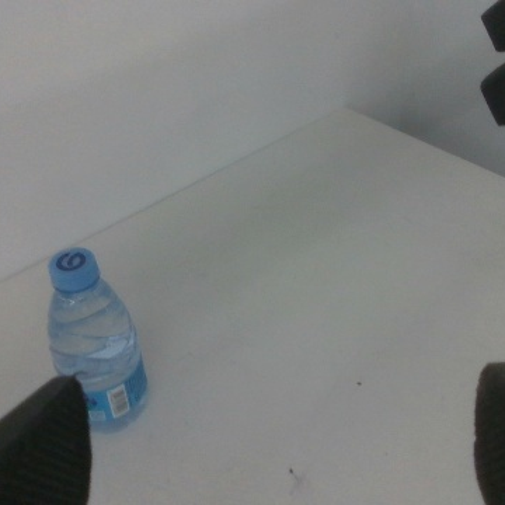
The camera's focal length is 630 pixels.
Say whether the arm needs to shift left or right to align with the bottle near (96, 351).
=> Left, as far as I can tell.
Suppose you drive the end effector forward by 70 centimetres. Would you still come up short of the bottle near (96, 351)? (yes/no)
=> No.
